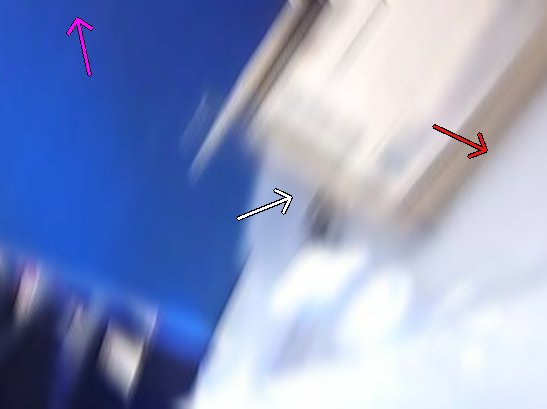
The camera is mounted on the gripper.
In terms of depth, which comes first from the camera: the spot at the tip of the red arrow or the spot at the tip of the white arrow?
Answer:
spot at the tip of the red arrow
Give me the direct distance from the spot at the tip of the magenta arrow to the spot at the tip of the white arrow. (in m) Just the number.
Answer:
0.230
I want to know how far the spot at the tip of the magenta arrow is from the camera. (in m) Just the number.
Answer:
0.625
